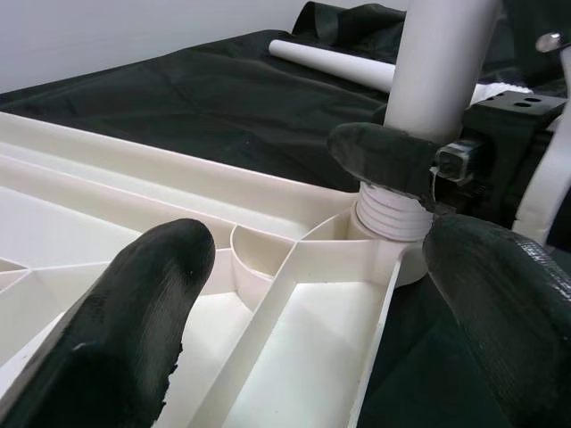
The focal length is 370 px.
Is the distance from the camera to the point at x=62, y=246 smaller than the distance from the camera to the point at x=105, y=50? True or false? true
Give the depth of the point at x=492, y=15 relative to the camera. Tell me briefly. That's 13.0 cm.
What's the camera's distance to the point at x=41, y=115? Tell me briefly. It's about 34.3 cm away.
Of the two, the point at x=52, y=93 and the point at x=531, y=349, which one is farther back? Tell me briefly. The point at x=52, y=93 is the more distant one.
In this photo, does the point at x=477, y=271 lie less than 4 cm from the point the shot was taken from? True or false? false
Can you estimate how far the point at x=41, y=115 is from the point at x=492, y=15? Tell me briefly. They're about 38.2 cm apart.
